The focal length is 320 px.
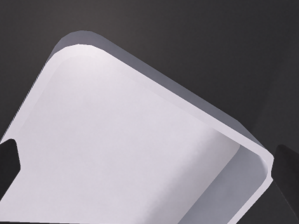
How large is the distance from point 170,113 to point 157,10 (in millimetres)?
89

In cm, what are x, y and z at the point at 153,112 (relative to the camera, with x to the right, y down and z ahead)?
(0.4, 0.0, 27.5)

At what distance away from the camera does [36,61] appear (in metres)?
0.243

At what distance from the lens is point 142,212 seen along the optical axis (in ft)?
1.042

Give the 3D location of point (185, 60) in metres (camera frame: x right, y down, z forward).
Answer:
(0.030, -0.043, 0.264)

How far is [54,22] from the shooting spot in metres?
0.234

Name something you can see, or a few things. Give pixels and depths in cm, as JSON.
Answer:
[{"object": "bin", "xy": [126, 147], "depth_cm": 28.5}]

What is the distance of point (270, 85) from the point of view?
0.287 meters

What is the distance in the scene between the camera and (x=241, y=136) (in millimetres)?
241

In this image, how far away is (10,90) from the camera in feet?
0.817

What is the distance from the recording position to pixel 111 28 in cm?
24.3

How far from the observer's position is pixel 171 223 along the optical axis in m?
0.329
